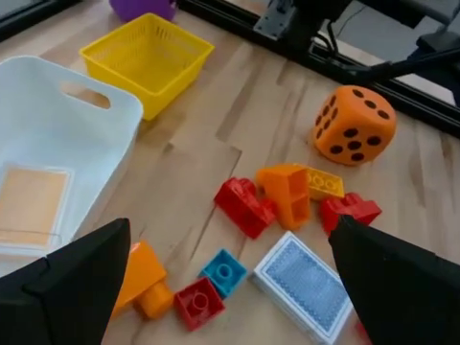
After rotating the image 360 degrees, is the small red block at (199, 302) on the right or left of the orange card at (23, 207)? right
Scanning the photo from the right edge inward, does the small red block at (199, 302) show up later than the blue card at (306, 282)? yes
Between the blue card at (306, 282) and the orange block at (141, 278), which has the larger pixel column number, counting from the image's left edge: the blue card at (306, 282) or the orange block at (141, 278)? the blue card
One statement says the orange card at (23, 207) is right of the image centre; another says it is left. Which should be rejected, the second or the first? the first
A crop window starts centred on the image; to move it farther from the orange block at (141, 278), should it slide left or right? right
